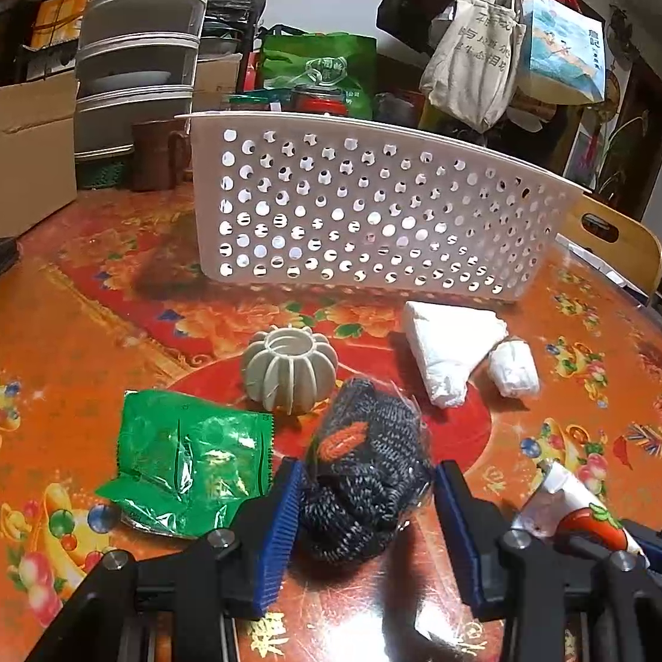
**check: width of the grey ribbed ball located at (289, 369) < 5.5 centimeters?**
Yes.

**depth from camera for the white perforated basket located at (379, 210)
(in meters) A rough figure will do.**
0.21 meters.

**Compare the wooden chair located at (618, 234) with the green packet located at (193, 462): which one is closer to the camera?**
The green packet.

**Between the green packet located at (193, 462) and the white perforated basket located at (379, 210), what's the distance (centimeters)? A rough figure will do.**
18 centimeters.

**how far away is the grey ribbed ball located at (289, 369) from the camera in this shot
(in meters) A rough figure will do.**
0.15 meters.

